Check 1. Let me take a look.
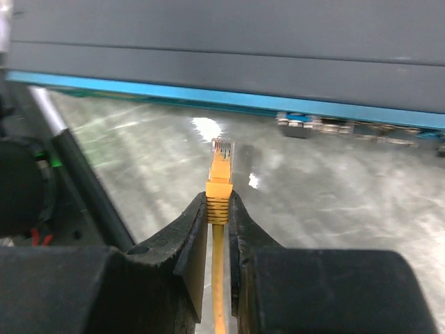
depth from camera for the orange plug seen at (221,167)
~0.137 m.
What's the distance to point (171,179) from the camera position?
~0.168 m.
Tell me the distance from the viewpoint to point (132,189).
~0.176 m.
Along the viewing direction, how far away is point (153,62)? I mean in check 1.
~0.123 m.
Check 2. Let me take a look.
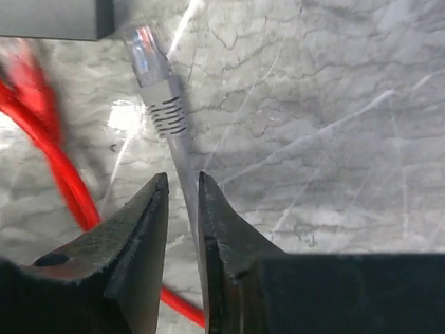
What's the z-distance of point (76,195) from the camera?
~0.169 m.
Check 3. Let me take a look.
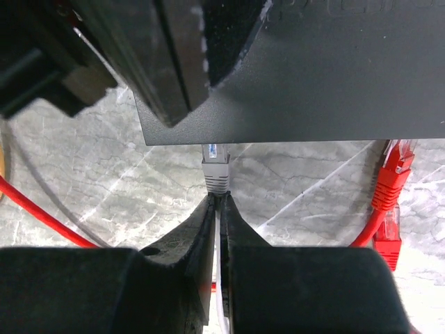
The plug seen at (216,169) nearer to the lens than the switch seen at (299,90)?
No.
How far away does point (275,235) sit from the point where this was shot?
~0.167 m.
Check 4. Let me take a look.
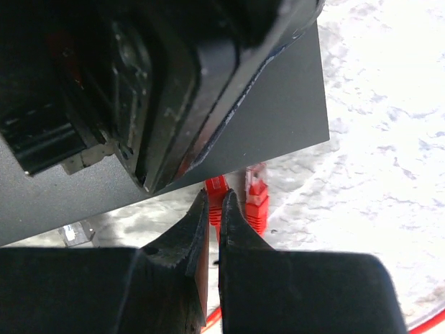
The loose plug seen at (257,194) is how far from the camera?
~0.161 m.
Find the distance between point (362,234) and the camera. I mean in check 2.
~0.190 m.
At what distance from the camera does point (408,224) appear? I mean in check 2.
~0.188 m.
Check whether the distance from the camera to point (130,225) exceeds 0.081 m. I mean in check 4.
Yes.
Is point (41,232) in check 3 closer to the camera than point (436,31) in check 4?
No.
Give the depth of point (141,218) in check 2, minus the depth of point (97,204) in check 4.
-0.025 m.
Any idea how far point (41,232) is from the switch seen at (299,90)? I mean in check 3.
~0.201 m.
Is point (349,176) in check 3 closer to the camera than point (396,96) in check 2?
Yes.
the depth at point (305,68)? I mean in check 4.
~0.121 m.
